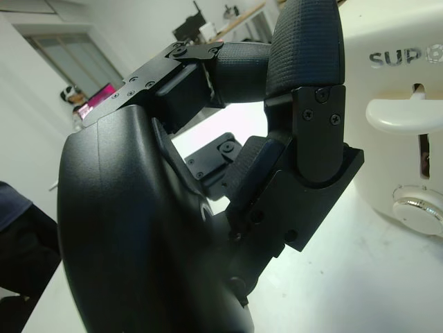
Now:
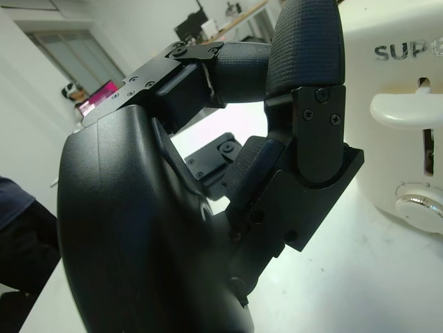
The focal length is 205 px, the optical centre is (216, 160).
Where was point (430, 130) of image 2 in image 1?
[426, 135]
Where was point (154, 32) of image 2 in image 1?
[152, 35]
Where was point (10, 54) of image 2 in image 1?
[9, 58]
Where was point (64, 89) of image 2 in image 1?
[63, 92]
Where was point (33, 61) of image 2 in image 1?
[32, 64]
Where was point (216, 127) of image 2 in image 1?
[215, 129]
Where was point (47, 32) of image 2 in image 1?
[45, 36]
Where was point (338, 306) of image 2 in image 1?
[338, 308]
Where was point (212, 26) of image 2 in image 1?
[210, 29]
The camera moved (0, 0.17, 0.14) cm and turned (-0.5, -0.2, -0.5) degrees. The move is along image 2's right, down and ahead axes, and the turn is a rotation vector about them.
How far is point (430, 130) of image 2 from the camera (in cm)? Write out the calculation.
In image 1: (426, 135)
Lens distortion: too large to triangulate
Estimated depth: about 9.4 cm
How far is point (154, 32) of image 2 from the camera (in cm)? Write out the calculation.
In image 1: (152, 35)
Lens distortion: small
Corrected for the turn = (152, 35) rotated by (0.5, 0.2, 0.5) degrees = (154, 32)
Disparity in x = 154 - 154 = 0 px, too small to triangulate
Estimated depth: about 315.4 cm
